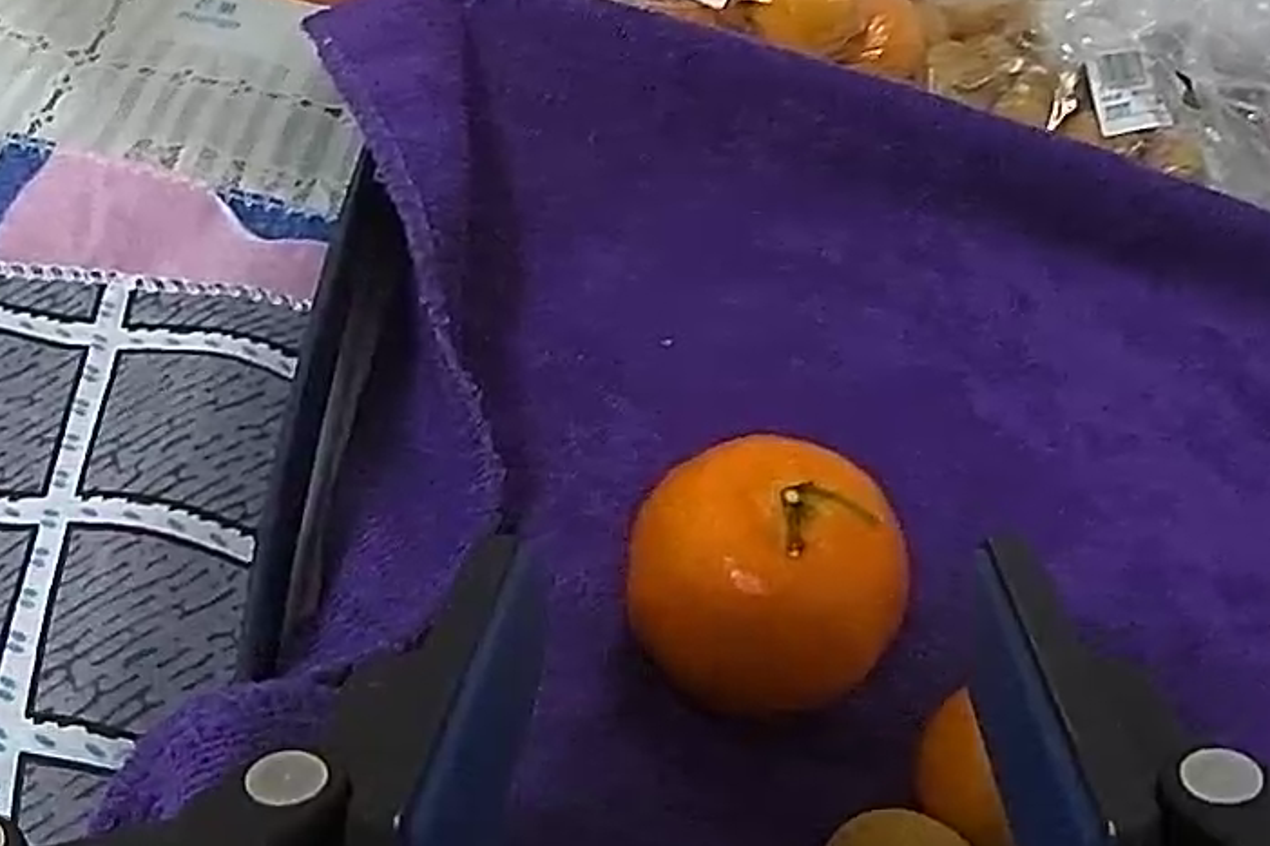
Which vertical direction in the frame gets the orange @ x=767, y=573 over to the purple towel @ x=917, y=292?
Up
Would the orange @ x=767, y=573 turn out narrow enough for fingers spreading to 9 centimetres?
Yes
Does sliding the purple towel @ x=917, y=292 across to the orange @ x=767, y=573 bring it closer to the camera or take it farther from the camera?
Closer
